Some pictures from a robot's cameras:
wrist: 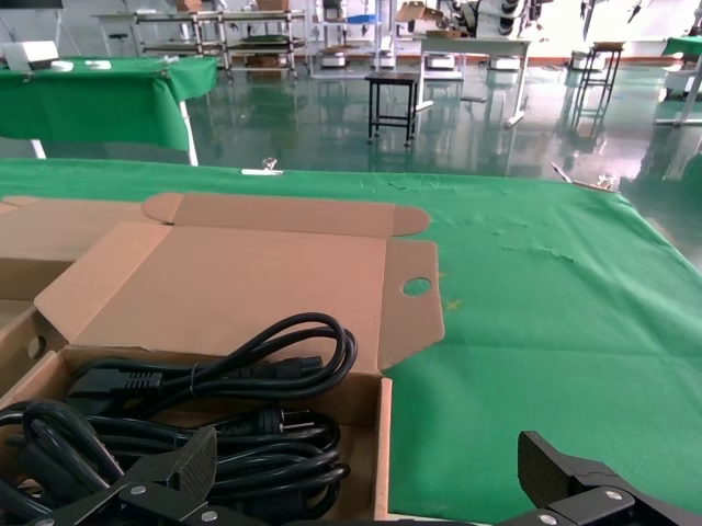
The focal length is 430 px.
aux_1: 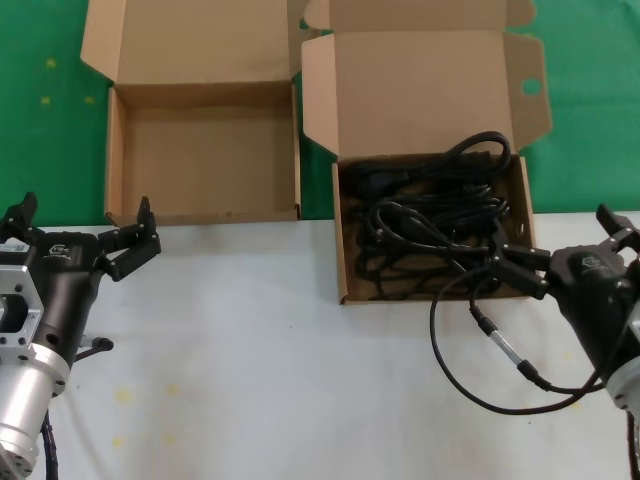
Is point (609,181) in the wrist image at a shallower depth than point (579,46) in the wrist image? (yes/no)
Yes
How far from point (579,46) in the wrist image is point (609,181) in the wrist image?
2.79 m
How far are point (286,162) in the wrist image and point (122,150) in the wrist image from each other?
1.06 m
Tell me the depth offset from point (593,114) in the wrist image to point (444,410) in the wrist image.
-3.17 m
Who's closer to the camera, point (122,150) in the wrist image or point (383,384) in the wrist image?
Point (383,384) in the wrist image
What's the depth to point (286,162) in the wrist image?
2.73 m
